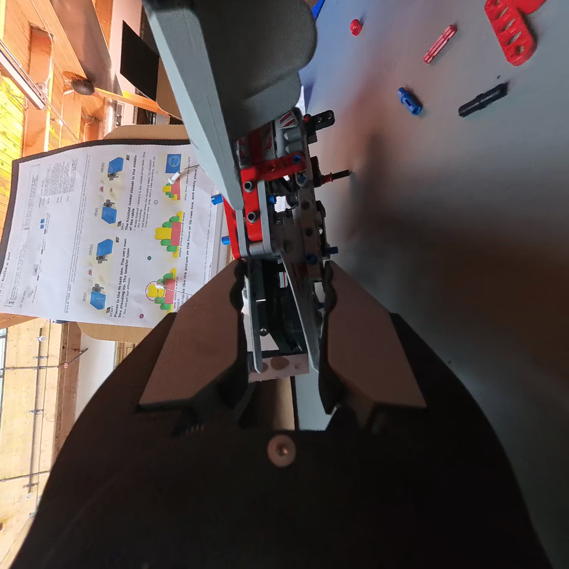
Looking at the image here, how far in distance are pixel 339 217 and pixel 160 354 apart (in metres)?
0.167

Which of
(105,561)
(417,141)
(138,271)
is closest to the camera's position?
(105,561)

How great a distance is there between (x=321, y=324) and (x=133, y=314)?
0.321m

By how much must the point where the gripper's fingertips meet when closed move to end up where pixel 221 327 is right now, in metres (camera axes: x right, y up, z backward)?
(-0.022, -0.030, 0.067)

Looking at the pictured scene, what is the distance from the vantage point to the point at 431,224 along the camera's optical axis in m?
0.122

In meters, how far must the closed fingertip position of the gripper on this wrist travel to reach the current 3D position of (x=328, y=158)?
0.130

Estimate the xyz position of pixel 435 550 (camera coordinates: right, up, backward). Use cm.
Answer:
(2.4, -4.3, -3.8)

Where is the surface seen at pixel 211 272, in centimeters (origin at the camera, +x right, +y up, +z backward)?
(-9.9, 1.6, -32.4)

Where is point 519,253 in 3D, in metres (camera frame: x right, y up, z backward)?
(0.088, 0.012, -0.089)

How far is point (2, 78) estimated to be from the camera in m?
3.418

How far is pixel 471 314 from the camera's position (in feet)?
0.334

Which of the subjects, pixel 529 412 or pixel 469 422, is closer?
pixel 469 422

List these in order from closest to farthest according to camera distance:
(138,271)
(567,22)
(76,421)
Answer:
1. (76,421)
2. (567,22)
3. (138,271)

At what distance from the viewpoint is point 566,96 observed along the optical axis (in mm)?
81

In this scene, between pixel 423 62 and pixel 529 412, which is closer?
pixel 529 412

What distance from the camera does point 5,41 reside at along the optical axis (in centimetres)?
343.0

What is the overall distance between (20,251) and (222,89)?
0.559 m

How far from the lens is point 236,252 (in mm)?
133

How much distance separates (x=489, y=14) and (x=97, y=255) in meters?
0.466

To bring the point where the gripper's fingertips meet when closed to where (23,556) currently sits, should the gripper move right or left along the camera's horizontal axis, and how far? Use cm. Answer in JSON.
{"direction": "left", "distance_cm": 4.4}

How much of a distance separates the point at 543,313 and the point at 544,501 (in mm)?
61

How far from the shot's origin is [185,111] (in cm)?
9.3

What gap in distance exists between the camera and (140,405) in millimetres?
62

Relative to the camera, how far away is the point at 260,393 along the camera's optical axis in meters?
0.326

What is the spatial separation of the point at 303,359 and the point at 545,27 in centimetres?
17.5

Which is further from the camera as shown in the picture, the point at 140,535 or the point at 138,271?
the point at 138,271

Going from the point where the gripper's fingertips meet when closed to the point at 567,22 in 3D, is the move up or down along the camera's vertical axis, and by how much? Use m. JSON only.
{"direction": "up", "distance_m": 0.076}
